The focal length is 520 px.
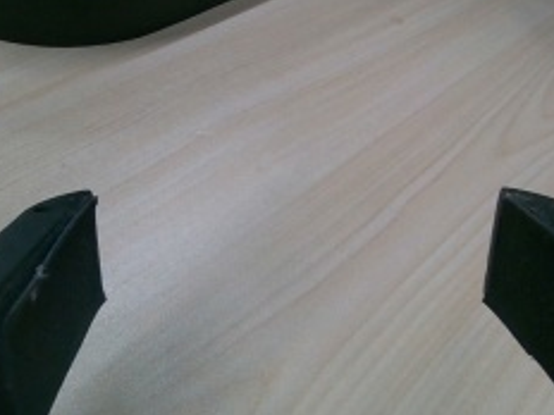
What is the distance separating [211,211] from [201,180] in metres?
0.012

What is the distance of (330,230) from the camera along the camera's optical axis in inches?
7.10

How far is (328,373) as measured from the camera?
15.6 cm

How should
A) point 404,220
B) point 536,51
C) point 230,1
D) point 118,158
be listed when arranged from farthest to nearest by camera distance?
1. point 536,51
2. point 230,1
3. point 404,220
4. point 118,158

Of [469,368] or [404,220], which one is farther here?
[404,220]

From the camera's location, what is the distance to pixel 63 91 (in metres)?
0.177

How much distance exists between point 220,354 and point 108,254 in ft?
0.146

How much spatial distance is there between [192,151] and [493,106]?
0.142m

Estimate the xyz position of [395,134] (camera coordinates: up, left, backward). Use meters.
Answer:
(0.030, -0.047, -0.212)

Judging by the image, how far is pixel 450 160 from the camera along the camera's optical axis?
21.3cm

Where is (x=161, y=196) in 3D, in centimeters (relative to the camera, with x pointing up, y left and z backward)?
(0.4, 3.8, -16.8)

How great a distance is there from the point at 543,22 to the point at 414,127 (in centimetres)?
13.1

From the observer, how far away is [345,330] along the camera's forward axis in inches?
6.45

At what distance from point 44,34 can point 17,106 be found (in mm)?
30

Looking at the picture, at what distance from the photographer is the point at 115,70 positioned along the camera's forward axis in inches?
7.41

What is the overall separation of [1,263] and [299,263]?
11.1 cm

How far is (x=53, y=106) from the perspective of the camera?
0.173 m

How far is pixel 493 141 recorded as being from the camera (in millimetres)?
226

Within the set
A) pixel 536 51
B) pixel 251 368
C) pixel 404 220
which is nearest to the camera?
pixel 251 368

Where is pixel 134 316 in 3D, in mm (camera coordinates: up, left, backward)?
(-31, 41, -147)

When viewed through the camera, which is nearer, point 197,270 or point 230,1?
point 197,270

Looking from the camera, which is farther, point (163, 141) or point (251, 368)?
point (163, 141)

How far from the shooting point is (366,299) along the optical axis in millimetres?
171
